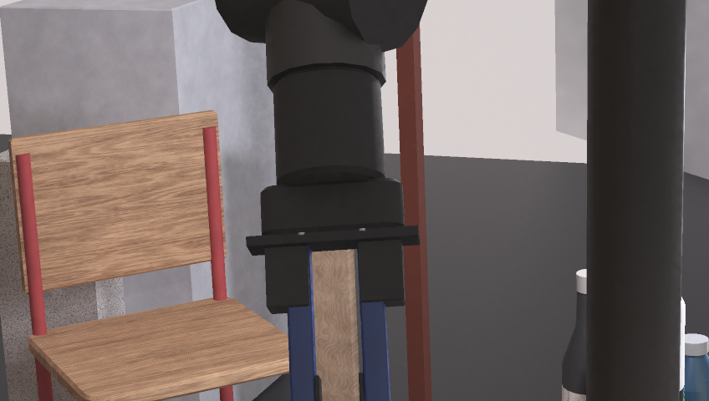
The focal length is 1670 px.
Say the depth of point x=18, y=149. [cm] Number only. 315
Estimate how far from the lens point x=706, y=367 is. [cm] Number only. 167
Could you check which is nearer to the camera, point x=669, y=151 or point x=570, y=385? point x=669, y=151
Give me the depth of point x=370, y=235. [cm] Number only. 92
